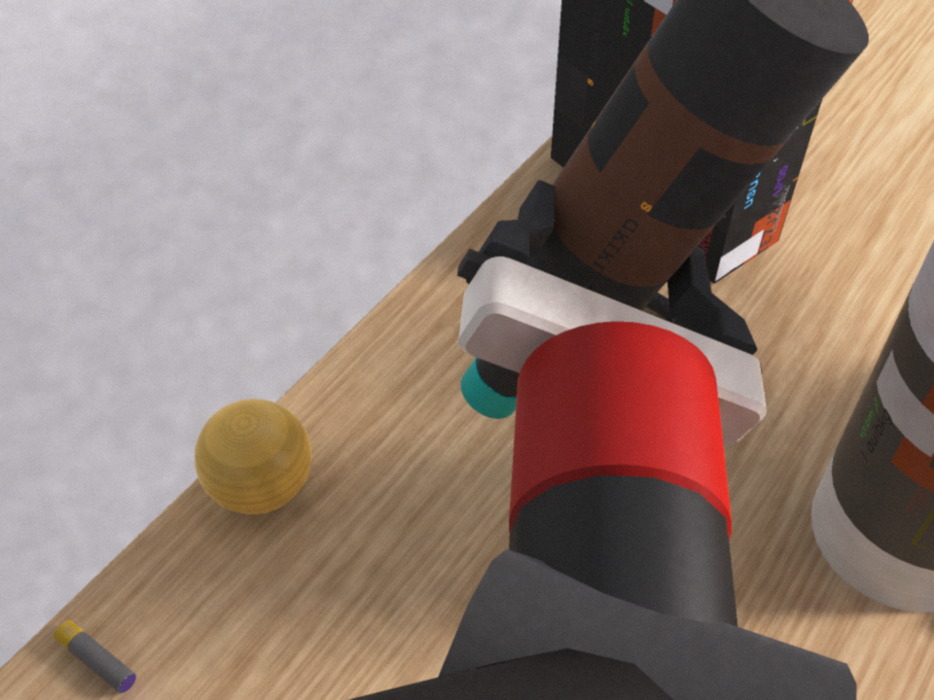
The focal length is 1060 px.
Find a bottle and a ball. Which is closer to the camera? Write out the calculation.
Bottle: at (682, 147), depth ≈ 35.9 cm
Ball: at (252, 456), depth ≈ 49.5 cm
Comparison: 35.9 < 49.5
Closer: bottle
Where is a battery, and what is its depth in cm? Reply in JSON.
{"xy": [94, 656], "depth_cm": 47.6}
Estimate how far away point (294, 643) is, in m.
0.491
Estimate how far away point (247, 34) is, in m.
2.105
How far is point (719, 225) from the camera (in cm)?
60.1
